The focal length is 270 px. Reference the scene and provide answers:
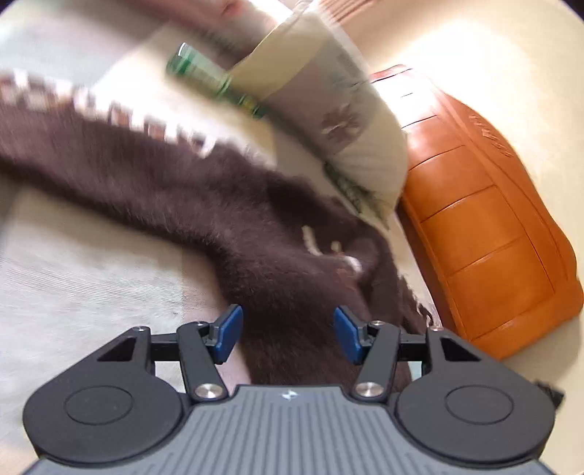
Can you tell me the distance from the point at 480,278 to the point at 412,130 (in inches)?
27.42

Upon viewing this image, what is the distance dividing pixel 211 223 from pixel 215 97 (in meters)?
0.333

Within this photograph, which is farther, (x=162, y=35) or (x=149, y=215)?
(x=162, y=35)

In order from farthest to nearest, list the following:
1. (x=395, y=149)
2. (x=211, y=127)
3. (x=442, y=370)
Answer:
(x=395, y=149) > (x=211, y=127) > (x=442, y=370)

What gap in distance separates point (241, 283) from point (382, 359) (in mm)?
202

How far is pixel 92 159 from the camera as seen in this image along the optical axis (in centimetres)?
20.1

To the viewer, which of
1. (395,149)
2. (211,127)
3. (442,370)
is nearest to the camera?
(442,370)

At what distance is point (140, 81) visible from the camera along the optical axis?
1.094ft

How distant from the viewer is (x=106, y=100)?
0.268 meters

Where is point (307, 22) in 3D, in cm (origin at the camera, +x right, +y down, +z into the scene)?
(4.1, -52.1, 47.6)

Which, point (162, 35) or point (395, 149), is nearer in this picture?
point (162, 35)

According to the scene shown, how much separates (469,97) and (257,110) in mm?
1211

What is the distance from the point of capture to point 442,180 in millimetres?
946

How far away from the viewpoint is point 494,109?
94.2cm

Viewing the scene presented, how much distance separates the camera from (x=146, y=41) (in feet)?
1.285

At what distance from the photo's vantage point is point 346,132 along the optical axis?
0.630 meters

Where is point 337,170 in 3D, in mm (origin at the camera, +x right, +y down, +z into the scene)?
(127, -204, 713)

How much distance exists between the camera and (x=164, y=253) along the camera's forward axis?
24.8 centimetres

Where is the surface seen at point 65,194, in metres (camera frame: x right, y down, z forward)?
(-0.201, -0.046, 0.178)

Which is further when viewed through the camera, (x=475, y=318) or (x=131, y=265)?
(x=475, y=318)

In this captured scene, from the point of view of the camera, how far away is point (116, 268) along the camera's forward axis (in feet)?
0.675

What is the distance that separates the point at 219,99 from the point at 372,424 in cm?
57.0

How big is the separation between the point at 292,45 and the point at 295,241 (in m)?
0.442
